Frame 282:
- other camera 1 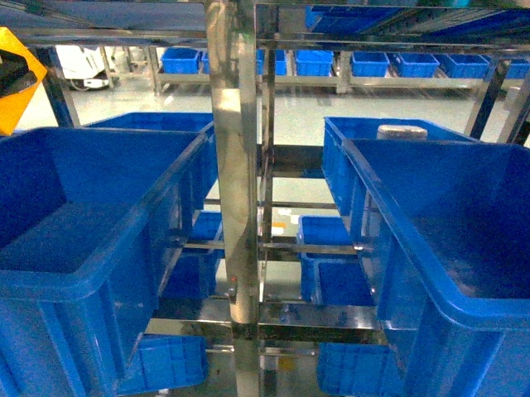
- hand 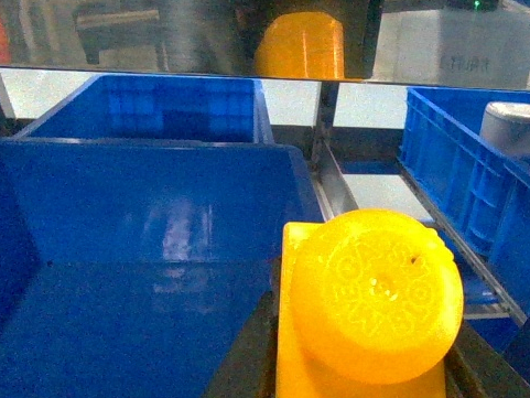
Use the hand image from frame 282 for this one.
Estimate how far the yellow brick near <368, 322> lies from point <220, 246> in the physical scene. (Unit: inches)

21.3 in

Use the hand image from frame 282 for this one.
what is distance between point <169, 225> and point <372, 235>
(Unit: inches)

21.0 in

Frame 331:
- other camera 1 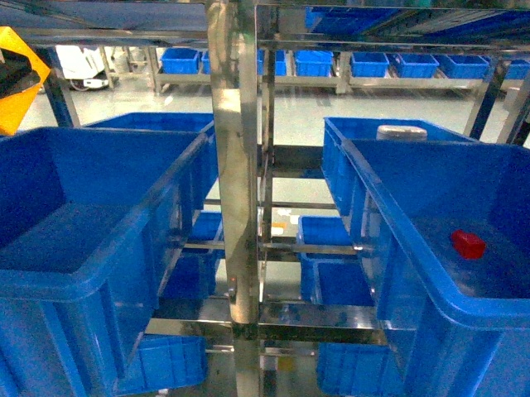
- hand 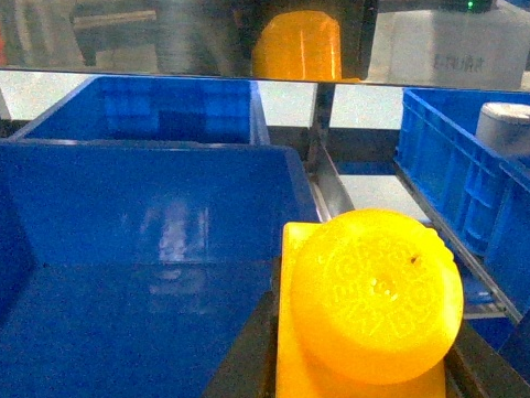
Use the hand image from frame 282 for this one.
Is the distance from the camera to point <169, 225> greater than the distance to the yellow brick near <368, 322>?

yes

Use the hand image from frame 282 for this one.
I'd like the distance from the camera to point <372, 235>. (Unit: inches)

2.8 in

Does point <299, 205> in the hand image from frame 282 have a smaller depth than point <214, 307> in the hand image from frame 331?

yes

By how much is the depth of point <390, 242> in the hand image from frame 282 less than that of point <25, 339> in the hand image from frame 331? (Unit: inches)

16.7 in

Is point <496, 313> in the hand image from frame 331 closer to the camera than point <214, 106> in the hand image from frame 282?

yes

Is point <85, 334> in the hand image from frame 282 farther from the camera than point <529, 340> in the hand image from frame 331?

yes

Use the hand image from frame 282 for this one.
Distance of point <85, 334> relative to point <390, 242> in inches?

19.8 in

